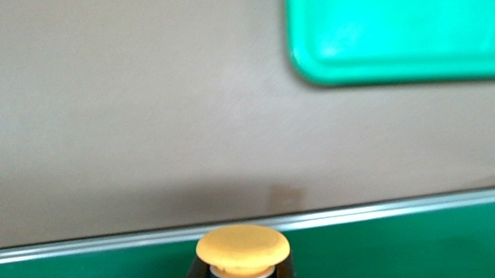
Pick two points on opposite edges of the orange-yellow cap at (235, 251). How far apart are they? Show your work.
Real size ~ 3.9 cm
Edge pixels: (196, 251), (289, 251)
Size in pixels = 289 - 196 = 93 px
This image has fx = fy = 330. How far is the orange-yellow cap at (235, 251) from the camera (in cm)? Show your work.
Distance = focal length * real size / size in pixels = 330 * 3.9 / 93 = 13.8 cm
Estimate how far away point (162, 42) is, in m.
0.265
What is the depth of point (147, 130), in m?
0.267
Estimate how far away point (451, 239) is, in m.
0.205
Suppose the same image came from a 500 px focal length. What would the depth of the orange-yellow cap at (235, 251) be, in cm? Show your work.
Distance = focal length * real size / size in pixels = 500 * 3.9 / 93 = 21.0 cm
